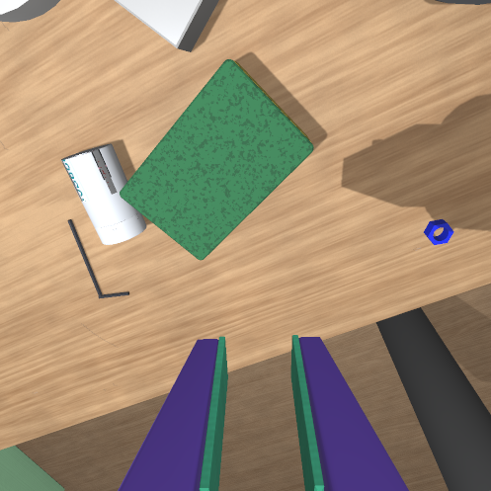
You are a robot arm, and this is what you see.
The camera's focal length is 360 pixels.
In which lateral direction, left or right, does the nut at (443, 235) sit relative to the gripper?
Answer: Right.
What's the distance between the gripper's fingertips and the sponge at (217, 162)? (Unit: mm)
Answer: The sponge at (217, 162) is 147 mm away.
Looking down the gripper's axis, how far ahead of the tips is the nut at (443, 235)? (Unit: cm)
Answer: Roughly 17.1 cm.
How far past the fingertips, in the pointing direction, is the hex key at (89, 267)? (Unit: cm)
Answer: Approximately 18.3 cm.
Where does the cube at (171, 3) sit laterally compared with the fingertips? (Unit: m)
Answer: I'd say 0.042 m left.
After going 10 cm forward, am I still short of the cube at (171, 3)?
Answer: yep
